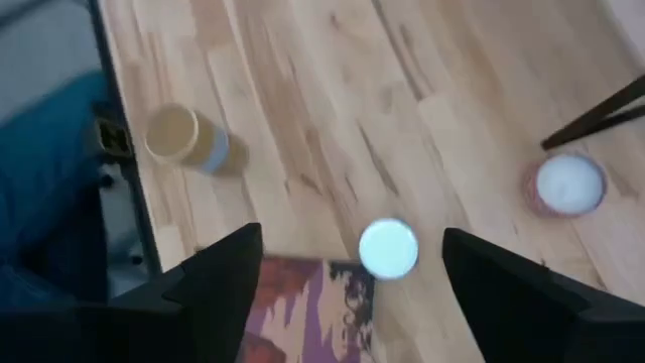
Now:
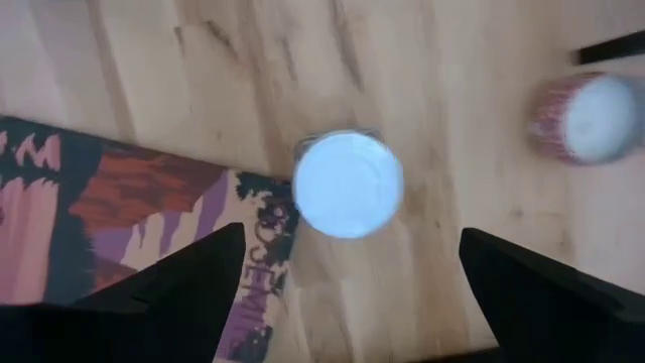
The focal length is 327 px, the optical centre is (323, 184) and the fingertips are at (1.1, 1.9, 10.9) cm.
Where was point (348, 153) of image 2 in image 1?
[387, 232]
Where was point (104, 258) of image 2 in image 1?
[249, 332]
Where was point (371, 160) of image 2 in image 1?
[402, 233]
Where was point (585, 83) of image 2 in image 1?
[545, 162]
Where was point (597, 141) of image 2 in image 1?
[576, 199]
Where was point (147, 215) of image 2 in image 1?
[275, 298]
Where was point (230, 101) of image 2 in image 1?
[319, 218]
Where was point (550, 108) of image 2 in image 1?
[531, 182]
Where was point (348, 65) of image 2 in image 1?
[387, 184]
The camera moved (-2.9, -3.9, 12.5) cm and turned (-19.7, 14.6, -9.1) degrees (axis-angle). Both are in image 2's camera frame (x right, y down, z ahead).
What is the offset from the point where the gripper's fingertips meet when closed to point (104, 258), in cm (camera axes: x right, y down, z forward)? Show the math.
Match in image 1: (249, 332)
Lens distortion: small
Without the rotation = (249, 332) rotated by (19.7, -14.6, 9.1) degrees = (150, 198)
Shift in y = 198 − 258 = -60 px
Pixels from centre = 198 − 184 = 14 px
Depth = (focal length × move down − pixels from centre × move ahead) ÷ shift = (327 × (-3.9) − 14 × 12.5) ÷ (-60) = (-1275.3 − 175) ÷ (-60) = -1450.3 ÷ (-60) = 24.2 cm
Right of the camera ≈ -16.4 cm
Down from the camera ≈ 5.6 cm
From the fingertips = (right, down, depth) − fingertips = (-16.4, 5.6, 24.2) − (1.1, 1.9, 10.9) = (-17.5, 3.7, 13.3) cm
If I closed now, would that point be between the fingertips? no
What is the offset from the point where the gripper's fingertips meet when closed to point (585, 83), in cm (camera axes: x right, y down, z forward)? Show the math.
Match in image 1: (545, 162)
Lens distortion: small
Without the rotation = (545, 162) rotated by (19.7, -14.6, 9.1) degrees = (458, 81)
Shift in x = 458 − 585 = -127 px
Pixels from centre = 458 − 323 = 135 px
Depth = (focal length × move right − pixels from centre × move ahead) ÷ shift = (327 × (-2.9) − 135 × 12.5) ÷ (-127) = (-948.3 − 1687.5) ÷ (-127) = -2635.8 ÷ (-127) = 20.8 cm
Right of the camera ≈ 16.8 cm
Down from the camera ≈ -6.5 cm
From the fingertips = (right, down, depth) − fingertips = (16.8, -6.5, 20.8) − (1.1, 1.9, 10.9) = (15.7, -8.4, 9.9) cm
If I closed now, would that point be between the fingertips? no
